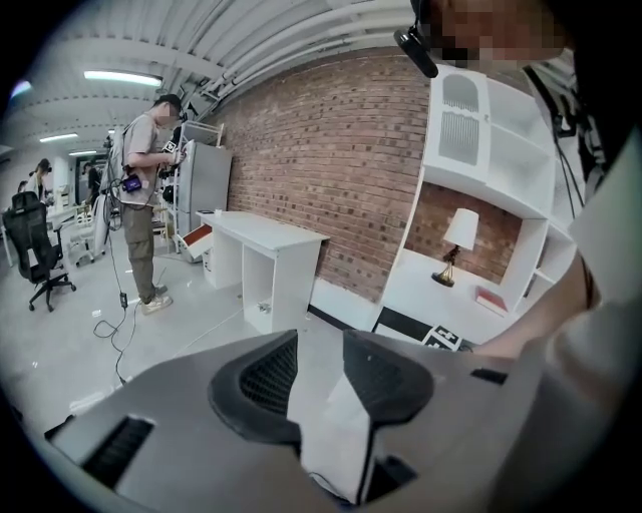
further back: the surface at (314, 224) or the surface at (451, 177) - the surface at (314, 224)
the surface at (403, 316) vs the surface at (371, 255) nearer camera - the surface at (403, 316)
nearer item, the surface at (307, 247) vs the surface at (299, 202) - the surface at (307, 247)
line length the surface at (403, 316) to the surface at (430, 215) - 736 millimeters
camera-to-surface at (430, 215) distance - 820 millimeters
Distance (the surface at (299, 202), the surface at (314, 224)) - 255 millimeters
